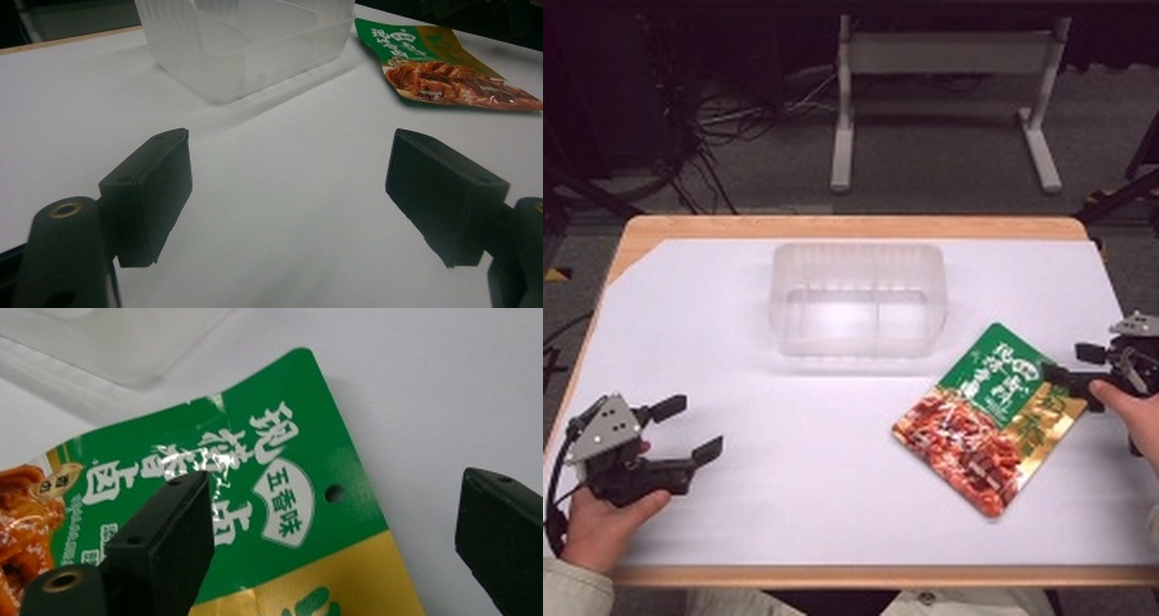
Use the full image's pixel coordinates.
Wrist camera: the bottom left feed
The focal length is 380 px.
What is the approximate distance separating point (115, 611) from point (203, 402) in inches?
5.45

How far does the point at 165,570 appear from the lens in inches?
2.79

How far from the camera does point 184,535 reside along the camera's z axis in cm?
8.1

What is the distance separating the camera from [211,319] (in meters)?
0.25

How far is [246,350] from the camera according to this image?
0.23 m

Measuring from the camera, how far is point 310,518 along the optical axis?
0.14 m

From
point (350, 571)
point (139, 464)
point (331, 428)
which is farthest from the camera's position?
point (139, 464)

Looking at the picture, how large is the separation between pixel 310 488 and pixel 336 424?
30mm

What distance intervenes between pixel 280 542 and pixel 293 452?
3.9cm

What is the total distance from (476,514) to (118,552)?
77 mm

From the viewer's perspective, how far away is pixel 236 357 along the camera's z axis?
23.1 cm

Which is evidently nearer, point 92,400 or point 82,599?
point 82,599

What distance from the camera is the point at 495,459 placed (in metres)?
0.15

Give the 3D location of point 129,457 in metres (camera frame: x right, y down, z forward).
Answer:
(-0.066, -0.002, 0.182)

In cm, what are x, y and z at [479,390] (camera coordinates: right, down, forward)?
(10.0, -3.5, 17.3)

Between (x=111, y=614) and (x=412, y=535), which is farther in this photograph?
(x=412, y=535)

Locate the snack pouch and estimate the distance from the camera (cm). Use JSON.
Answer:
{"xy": [284, 519], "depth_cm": 14.3}

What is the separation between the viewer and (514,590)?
7.1cm
